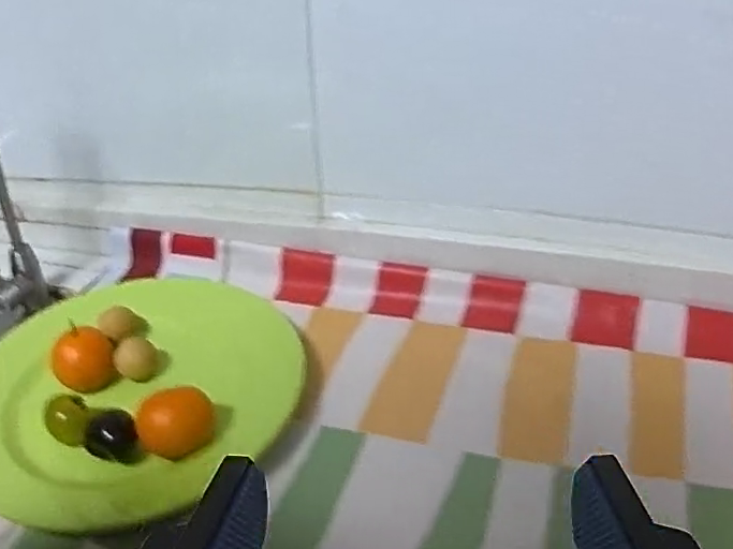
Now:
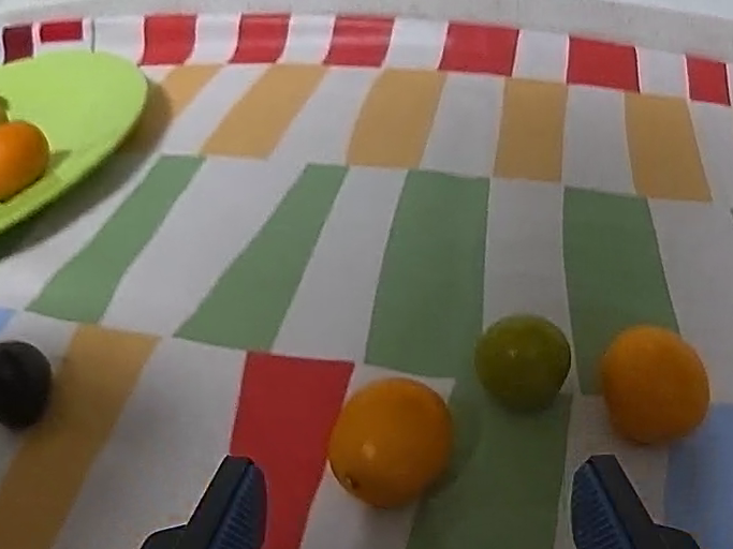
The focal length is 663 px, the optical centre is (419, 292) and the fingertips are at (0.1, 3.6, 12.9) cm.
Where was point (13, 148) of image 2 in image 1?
[184, 415]
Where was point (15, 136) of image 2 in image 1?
[185, 403]
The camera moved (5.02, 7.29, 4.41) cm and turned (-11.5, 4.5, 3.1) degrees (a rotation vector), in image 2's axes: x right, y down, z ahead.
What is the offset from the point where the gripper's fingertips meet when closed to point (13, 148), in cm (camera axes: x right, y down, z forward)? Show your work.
Match in image 1: (184, 415)
Lens distortion: too large to triangulate
Depth ≈ 25.8 cm
Right of the camera ≈ -18.6 cm
Down from the camera ≈ -6.6 cm
Offset = (right, down, depth) − fingertips = (-18.6, -6.6, 25.8) − (0.1, 3.6, 12.9) = (-18.7, -10.2, 12.9) cm
Is that point where the fingertips would close? no
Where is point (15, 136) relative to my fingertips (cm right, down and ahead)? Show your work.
Match in image 1: (185, 403)
Lens distortion: too large to triangulate
Depth ≈ 26.0 cm
Right of the camera ≈ -18.7 cm
Down from the camera ≈ -7.2 cm
Offset = (right, down, depth) − fingertips = (-18.7, -7.2, 26.0) − (0.1, 3.6, 12.9) = (-18.8, -10.8, 13.1) cm
Is that point where the fingertips would close? no
